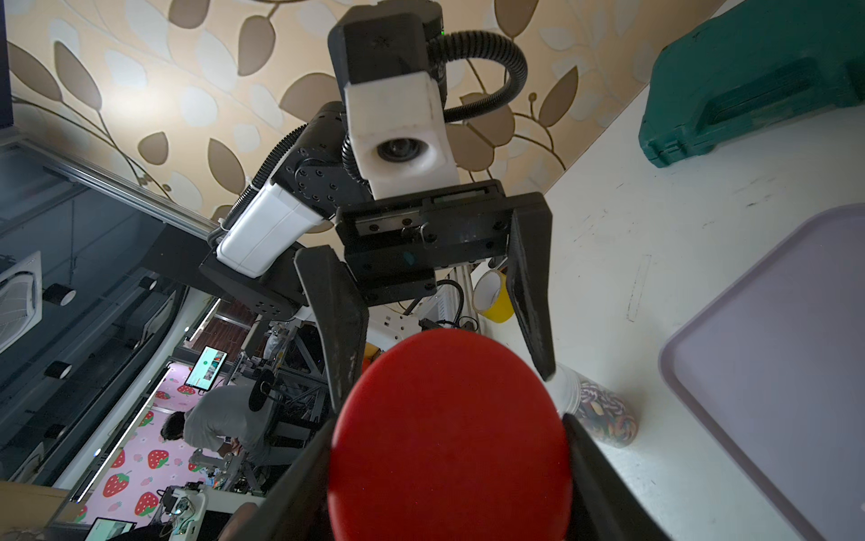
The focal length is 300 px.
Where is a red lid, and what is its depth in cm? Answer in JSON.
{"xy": [448, 455], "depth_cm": 8.8}
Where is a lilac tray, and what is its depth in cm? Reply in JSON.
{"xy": [764, 363], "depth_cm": 27.0}
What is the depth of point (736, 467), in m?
0.258
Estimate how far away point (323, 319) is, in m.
0.162
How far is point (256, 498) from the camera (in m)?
0.064
